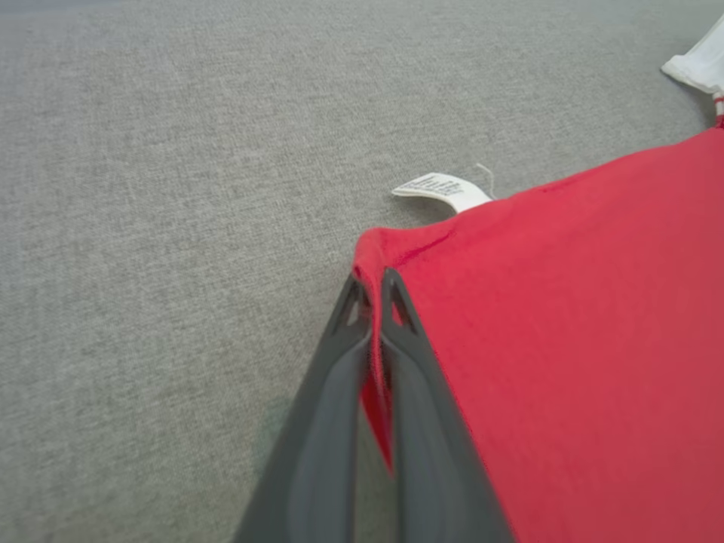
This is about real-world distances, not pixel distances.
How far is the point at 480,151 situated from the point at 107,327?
158 mm

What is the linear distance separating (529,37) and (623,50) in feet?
0.241

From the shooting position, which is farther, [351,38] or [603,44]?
[603,44]

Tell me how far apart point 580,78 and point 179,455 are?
26.2 centimetres

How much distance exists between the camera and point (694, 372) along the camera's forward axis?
0.440 feet

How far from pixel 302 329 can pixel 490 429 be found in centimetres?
6.6

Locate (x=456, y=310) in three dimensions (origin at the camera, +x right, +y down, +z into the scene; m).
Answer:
(0.033, 0.013, 0.127)

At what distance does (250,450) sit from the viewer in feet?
0.335

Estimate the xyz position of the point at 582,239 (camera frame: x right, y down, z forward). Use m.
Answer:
(0.092, -0.014, 0.151)

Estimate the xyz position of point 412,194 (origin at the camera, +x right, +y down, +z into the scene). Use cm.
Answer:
(2.0, -3.1, 14.4)

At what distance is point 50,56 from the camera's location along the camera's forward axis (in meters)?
0.148

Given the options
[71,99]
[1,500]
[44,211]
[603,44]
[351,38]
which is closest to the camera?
[1,500]

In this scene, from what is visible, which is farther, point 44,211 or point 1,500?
point 44,211

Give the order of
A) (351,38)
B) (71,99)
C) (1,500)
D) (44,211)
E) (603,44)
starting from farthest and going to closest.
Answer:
1. (603,44)
2. (351,38)
3. (71,99)
4. (44,211)
5. (1,500)

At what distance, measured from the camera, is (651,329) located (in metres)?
0.139

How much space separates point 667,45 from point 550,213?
0.227m

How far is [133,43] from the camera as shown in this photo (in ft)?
0.523

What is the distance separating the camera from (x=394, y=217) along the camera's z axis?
0.140m

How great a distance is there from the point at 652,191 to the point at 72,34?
0.933 feet

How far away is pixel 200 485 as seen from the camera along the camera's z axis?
0.097m

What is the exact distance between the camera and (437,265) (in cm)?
13.2

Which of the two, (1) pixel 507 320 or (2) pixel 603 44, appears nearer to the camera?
(1) pixel 507 320

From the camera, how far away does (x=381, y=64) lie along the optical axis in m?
0.180
